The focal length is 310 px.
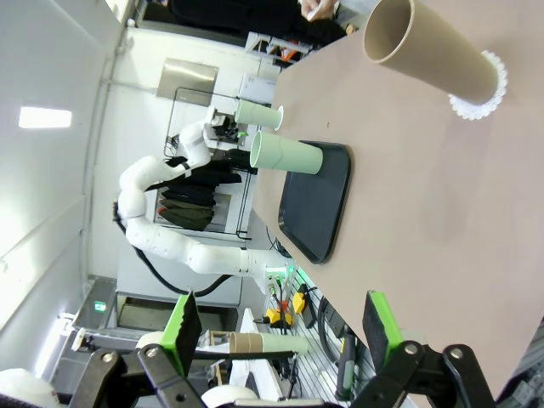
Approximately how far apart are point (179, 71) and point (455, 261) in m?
4.456

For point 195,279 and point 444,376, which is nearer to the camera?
point 444,376

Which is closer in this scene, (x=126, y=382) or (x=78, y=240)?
(x=126, y=382)

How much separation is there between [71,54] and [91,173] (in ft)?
6.207

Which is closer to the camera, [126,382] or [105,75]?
[126,382]

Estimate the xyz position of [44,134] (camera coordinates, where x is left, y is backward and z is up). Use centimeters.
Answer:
(221.2, -231.8, 75.6)

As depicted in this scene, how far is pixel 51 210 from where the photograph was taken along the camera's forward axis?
2.789m

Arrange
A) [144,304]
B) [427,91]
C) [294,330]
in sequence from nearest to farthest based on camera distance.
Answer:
1. [427,91]
2. [294,330]
3. [144,304]

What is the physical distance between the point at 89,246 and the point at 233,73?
11.322 ft

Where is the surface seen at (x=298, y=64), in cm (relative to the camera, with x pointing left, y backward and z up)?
(-8.6, -98.5, 51.8)

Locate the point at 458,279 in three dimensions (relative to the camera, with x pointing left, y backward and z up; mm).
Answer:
(-220, -317, -79)

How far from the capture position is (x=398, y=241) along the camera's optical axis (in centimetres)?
43.5

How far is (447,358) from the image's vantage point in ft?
0.269

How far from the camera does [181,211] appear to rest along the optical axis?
4.146 meters

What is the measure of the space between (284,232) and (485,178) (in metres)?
0.610

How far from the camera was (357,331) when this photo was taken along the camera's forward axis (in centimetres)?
48.8

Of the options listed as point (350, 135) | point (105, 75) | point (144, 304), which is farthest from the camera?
point (144, 304)

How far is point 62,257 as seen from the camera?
3272 millimetres

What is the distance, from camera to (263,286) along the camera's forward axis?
118.5 cm

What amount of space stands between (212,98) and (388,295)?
4239 mm

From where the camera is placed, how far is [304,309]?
98.7 cm

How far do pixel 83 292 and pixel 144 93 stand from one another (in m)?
3.268

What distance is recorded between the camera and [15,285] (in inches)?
78.48
